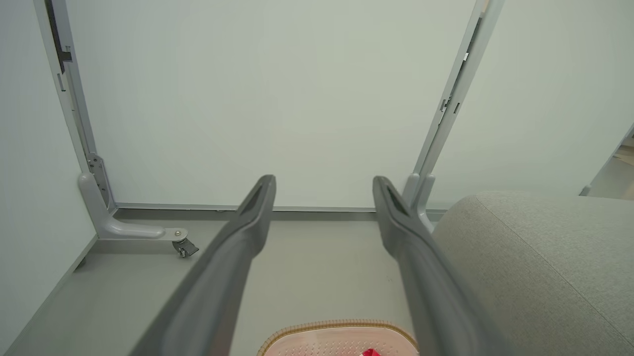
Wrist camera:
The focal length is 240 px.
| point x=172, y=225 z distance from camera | 76.5 centimeters |
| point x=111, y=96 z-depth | 56.3 centimeters |
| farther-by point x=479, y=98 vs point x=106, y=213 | 17.5 centimeters |
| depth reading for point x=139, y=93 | 57.2 centimeters |
